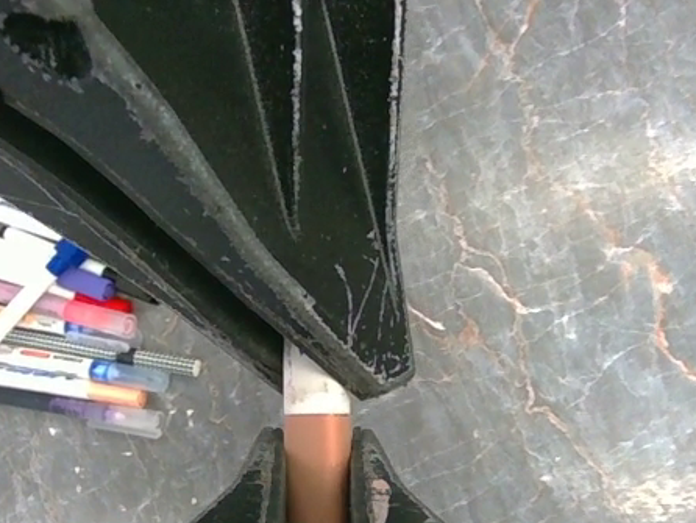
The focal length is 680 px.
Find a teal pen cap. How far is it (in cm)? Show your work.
Location: (114, 373)
Opposite edges: (91, 368), (169, 383)
Apparent span = sqrt((169 - 91)^2 + (383 - 368)^2) = 79 px
Actual span ≈ 4.3 cm
Depth = focal length * actual span / apparent span = 680 * 4.3 / 79 = 37.0 cm
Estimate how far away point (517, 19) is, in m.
0.329
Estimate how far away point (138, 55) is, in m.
0.074
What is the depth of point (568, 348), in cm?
32.2
